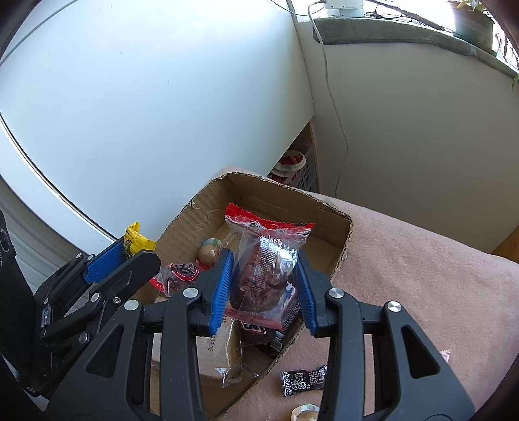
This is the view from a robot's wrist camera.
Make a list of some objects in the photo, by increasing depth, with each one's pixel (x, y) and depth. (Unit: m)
1. beige wrapped pastry: [220, 356], 0.127 m
2. black candy wrapper: [250, 334], 0.144 m
3. brown round candy: [208, 254], 0.223 m
4. cardboard box: [202, 219], 0.241 m
5. beige tape roll: [280, 169], 0.662 m

